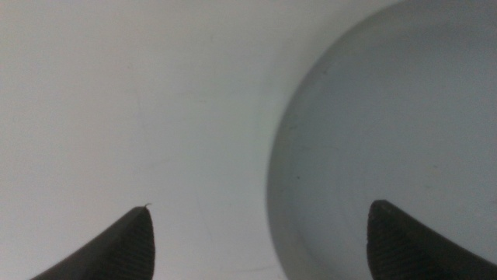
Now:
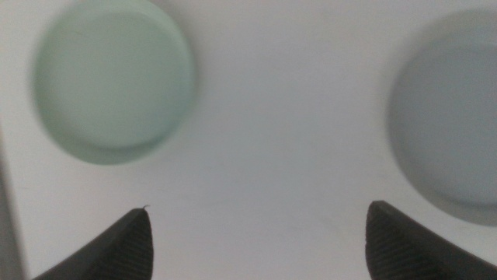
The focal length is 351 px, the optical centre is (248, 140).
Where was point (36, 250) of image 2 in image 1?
out of view
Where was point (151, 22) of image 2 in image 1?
out of view
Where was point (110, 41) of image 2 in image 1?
out of view
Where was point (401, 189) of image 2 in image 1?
out of view
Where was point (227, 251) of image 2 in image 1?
out of view
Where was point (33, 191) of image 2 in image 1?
out of view
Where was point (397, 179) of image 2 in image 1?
out of view
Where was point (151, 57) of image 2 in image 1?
out of view
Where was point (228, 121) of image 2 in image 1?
out of view
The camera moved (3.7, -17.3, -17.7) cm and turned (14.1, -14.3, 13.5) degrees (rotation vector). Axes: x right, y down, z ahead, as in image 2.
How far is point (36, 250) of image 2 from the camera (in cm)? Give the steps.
In image 1: out of view, so can't triangulate
Depth ≈ 39.0 cm
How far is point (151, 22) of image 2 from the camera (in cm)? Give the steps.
In image 1: out of view, so can't triangulate
Depth ≈ 39.8 cm
